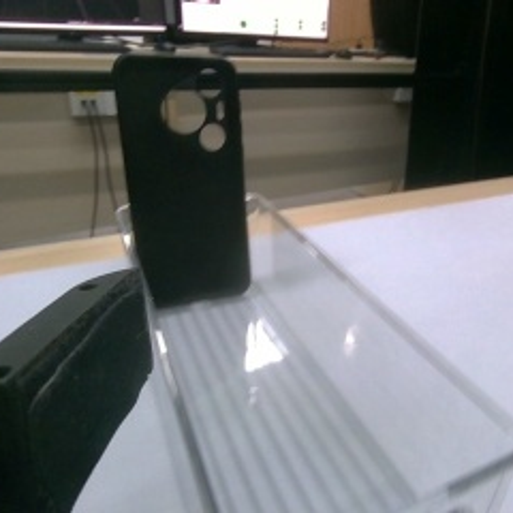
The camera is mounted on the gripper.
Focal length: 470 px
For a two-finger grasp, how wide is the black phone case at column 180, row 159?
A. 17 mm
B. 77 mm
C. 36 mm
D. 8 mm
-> B.
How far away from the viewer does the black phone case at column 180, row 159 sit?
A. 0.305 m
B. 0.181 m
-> A.
